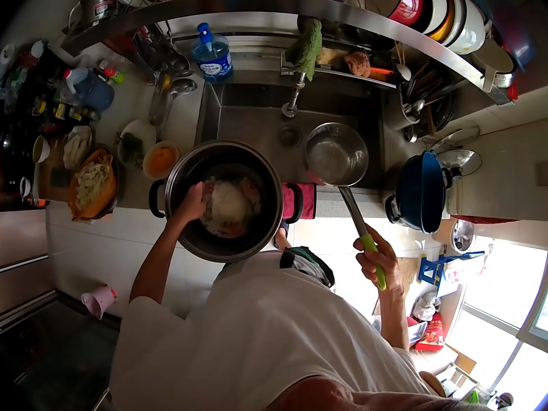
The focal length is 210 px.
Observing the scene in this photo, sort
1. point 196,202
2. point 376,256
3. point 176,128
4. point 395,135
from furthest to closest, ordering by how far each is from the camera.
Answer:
point 395,135 → point 176,128 → point 196,202 → point 376,256

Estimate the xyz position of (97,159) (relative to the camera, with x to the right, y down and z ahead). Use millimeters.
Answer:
(-646, -160, 562)

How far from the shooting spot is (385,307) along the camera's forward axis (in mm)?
364

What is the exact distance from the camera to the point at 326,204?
0.693 m

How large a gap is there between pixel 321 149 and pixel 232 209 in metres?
0.296

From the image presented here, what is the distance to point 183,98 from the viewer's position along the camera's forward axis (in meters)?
0.619

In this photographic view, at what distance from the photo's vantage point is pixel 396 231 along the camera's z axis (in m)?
1.573

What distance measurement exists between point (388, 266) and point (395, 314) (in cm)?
12.5

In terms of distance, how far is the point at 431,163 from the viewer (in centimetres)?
52.3

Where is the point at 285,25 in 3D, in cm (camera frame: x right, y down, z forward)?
(2.9, -55.5, 48.3)

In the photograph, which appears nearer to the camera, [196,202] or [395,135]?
[196,202]

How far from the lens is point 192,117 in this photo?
25.28 inches

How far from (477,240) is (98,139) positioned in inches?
103.03

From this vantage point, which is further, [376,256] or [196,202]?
[196,202]

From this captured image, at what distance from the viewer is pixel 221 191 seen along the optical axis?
0.599 metres

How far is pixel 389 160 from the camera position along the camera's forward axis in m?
0.713

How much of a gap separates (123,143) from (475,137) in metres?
1.319

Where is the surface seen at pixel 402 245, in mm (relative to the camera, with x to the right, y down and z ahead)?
(1108, 350, 1582)

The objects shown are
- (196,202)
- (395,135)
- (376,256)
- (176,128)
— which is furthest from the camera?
(395,135)

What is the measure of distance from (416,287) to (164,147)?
210.6cm

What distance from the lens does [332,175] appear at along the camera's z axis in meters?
0.550

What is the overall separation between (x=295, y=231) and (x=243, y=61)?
112.6 centimetres

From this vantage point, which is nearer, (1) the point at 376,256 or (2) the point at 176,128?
(1) the point at 376,256
